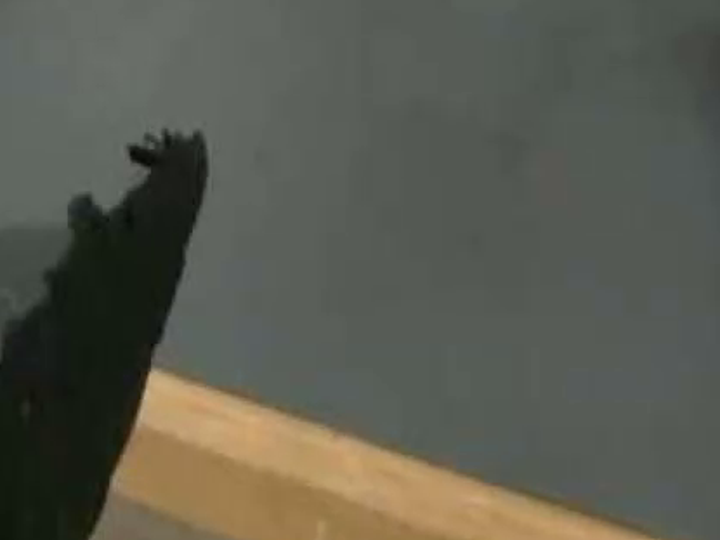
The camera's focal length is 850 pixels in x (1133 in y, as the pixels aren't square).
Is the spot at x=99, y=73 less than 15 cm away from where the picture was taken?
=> nope
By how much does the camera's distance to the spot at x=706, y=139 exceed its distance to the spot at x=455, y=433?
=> 11.0 cm
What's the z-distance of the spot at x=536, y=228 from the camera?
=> 29.8 cm
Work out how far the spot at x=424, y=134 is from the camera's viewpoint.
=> 34.3 cm
